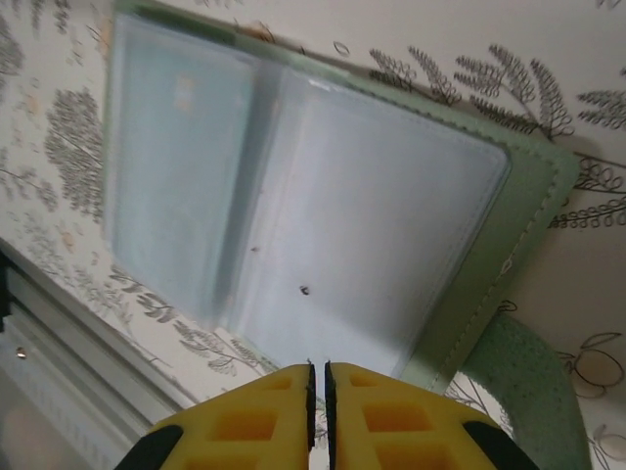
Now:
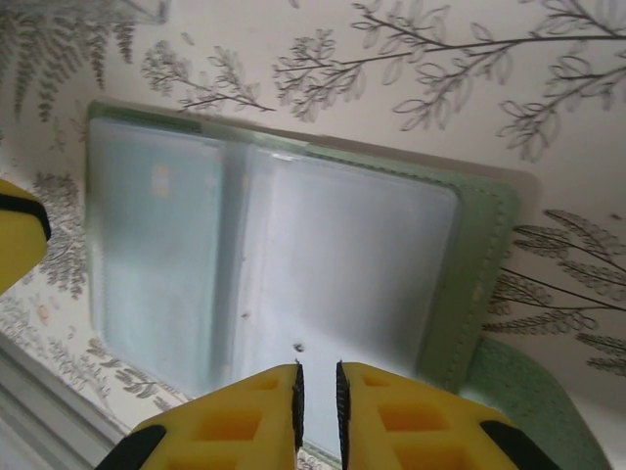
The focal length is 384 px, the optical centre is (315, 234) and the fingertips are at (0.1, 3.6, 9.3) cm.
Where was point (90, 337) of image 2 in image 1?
[111, 262]
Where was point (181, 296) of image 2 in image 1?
[193, 220]
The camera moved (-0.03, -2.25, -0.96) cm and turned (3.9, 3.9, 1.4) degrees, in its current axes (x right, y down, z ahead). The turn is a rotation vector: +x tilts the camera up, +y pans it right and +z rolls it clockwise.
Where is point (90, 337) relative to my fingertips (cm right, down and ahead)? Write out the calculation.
Match in image 1: (111, 262)
Lens distortion: small
With the camera's turn undone = (111, 262) rotated by (-3.9, -3.9, -1.4) degrees = (75, 296)
Parallax in y = 296 - 337 = -41 px
Pixels from centre = 296 - 234 = 62 px
Depth = (focal length * move down - pixels from centre * move ahead) / parallax = (384 * (-2.25) - 62 * (-0.96)) / (-41) = (-864 - (-59.52)) / (-41) = -804.48 / (-41) = 19.6 cm
Right of the camera: about -11.7 cm
Down from the camera: about 5.3 cm
Offset = (right, down, depth) - fingertips = (-11.7, 5.3, 19.6) - (0.1, 3.6, 9.3) = (-11.8, 1.7, 10.3) cm
Between the fingers? no
